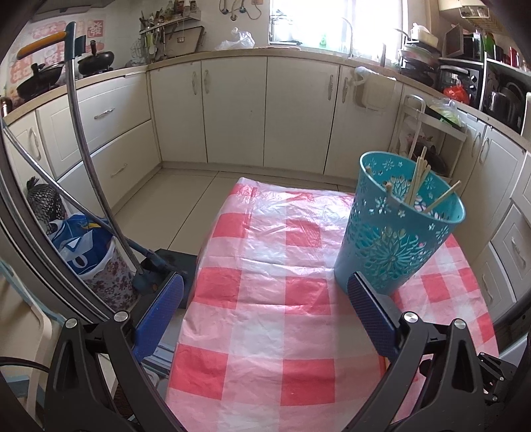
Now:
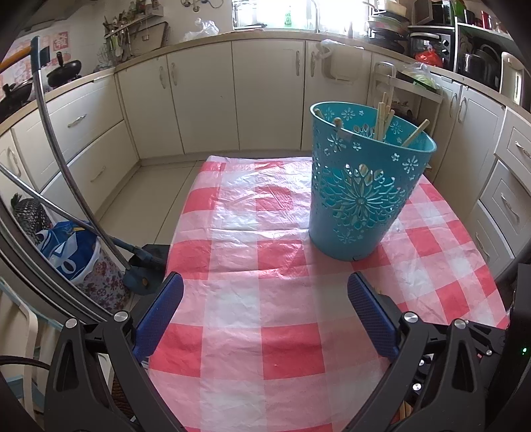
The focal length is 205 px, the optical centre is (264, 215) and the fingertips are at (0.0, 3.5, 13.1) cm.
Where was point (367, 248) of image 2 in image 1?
[387, 293]
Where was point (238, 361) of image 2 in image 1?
[259, 387]
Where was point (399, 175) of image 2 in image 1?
[430, 241]
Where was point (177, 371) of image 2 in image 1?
[198, 392]
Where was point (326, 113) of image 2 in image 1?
[370, 163]
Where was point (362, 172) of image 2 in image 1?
[400, 235]
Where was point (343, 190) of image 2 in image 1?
[379, 246]
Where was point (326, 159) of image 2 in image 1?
[368, 216]
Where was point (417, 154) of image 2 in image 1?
[449, 224]
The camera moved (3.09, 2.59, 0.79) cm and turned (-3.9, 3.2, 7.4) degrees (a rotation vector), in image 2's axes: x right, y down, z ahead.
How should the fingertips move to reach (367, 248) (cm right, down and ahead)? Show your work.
Match in image 1: (387, 293)
Lens distortion: too large to triangulate
Estimated depth ~ 21.3 cm
Right of the camera ~ 12.0 cm
Down from the camera ~ 3.7 cm
Offset = (right, down, depth) - fingertips = (12.0, 3.7, 21.3) - (0.0, 3.5, 13.1) = (12.0, 0.2, 8.2) cm
Would the fingertips close on that exact spot? no
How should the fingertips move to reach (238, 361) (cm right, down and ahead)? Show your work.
Match in image 1: (259, 387)
Lens distortion: too large to triangulate
Estimated depth ~ 15.2 cm
Right of the camera ~ -2.3 cm
Down from the camera ~ 13.3 cm
Offset = (right, down, depth) - fingertips = (-2.3, 13.3, 15.2) - (0.0, 3.5, 13.1) = (-2.3, 9.8, 2.1) cm
Would the fingertips close on that exact spot? no
